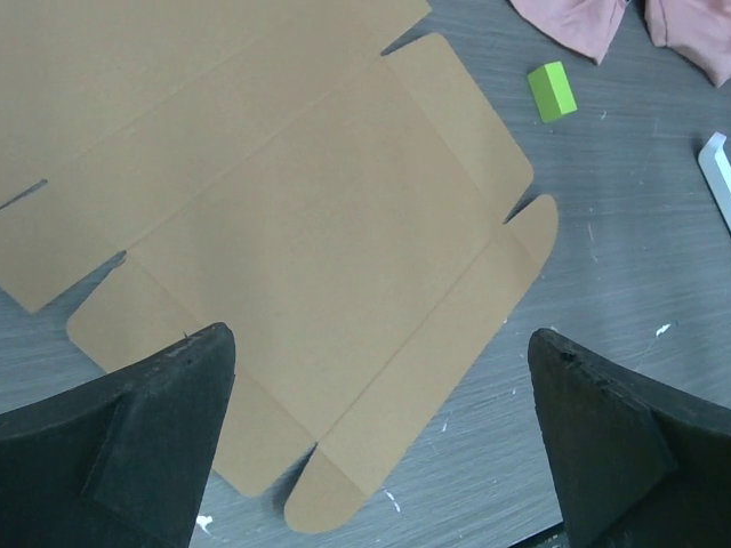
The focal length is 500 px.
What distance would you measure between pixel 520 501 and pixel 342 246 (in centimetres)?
27.5

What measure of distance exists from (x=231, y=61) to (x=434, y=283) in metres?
0.226

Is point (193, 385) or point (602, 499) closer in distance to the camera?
point (602, 499)

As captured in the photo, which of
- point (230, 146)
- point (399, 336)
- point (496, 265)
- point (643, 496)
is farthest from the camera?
point (496, 265)

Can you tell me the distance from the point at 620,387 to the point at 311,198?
30.0 cm

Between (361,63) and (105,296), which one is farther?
(361,63)

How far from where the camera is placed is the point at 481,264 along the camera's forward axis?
1.412 ft

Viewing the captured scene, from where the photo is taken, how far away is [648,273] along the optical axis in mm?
532

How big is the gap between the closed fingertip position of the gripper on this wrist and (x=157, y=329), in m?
0.213

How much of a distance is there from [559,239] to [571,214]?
3.3cm

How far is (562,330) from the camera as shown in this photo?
18.40 inches

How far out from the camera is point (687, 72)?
1.994ft

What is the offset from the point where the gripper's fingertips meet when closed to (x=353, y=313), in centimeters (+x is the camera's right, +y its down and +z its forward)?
(-1.3, 1.1, 22.4)

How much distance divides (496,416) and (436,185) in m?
0.206

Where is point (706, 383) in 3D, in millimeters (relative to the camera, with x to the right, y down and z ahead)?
(406, 130, 563)

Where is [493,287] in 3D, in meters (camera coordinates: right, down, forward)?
(0.115, 0.012, 0.434)

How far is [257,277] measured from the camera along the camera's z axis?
34.4cm

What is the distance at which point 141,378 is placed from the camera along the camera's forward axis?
0.100 meters

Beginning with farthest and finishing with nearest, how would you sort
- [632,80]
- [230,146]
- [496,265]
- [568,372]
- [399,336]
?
[632,80] → [496,265] → [399,336] → [230,146] → [568,372]

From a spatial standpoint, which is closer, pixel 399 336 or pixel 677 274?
pixel 399 336

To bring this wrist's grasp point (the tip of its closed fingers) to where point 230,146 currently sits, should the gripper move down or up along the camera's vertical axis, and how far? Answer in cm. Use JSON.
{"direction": "up", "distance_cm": 10.7}

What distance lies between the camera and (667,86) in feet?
1.918

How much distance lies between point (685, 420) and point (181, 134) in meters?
0.332

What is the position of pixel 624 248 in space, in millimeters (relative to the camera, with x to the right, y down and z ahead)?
(280, -28, 518)

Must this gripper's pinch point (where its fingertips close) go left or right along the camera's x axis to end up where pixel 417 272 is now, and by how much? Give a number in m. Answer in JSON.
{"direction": "right", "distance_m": 0.038}

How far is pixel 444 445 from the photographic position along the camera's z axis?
1.304 feet

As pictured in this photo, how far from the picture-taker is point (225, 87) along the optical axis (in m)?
0.348
